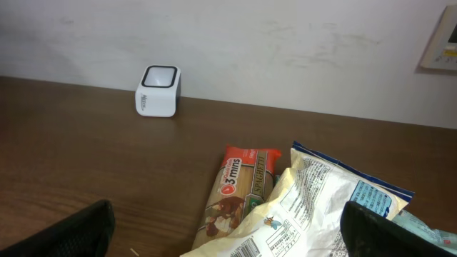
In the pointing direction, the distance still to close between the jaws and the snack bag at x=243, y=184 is 17.2 cm.
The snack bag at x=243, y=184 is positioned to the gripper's right.
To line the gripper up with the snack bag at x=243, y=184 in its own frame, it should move 2.1 cm to the right and 12.1 cm down.
